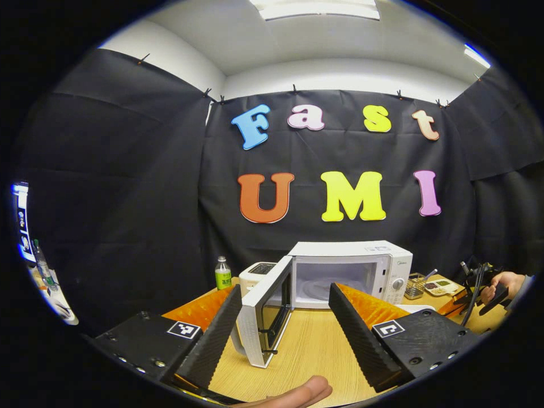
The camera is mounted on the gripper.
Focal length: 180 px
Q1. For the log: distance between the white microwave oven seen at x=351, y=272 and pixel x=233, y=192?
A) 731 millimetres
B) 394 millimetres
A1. A

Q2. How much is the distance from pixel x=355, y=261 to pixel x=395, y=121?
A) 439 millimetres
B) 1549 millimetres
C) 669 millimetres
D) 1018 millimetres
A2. D

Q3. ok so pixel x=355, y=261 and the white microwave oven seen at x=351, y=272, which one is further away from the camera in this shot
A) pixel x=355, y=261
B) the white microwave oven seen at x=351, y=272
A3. B

